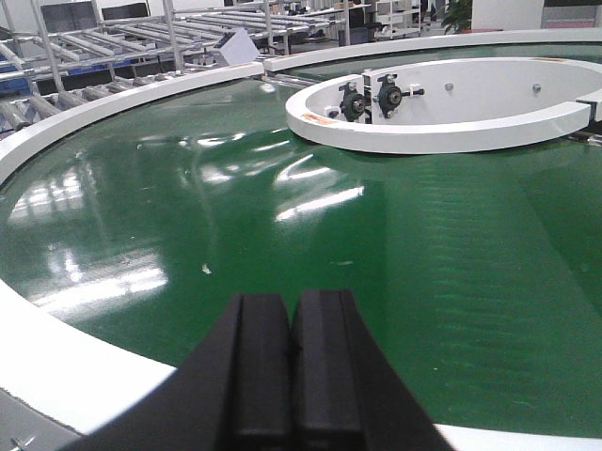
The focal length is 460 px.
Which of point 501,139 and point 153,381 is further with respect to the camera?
point 501,139

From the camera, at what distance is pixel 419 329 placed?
0.349 metres

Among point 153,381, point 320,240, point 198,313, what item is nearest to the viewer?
point 153,381

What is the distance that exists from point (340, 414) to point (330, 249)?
39.1 cm

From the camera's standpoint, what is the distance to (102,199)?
2.159ft

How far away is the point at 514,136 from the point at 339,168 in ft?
0.803

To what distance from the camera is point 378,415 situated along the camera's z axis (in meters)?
0.077

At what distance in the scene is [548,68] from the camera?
1014mm

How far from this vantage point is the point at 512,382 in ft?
0.968

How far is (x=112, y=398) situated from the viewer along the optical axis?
26.0 centimetres

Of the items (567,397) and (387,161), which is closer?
(567,397)

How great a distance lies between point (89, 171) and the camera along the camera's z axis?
0.785 metres

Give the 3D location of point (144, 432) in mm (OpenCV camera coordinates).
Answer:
(-22, 35, 70)

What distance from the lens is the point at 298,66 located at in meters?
1.595

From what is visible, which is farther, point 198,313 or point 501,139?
point 501,139

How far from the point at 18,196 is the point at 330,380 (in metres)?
0.750

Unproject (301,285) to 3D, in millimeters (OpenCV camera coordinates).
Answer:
(8, 74, 418)

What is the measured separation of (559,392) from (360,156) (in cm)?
46.9

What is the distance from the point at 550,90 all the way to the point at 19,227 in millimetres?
1032

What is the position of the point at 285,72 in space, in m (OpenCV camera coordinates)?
(-0.025, -0.431, 1.540)

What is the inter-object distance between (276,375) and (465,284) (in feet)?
1.111

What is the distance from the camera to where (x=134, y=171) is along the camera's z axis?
76.0cm

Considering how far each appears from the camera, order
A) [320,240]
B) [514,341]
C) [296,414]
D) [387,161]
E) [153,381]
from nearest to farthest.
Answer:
[296,414]
[153,381]
[514,341]
[320,240]
[387,161]
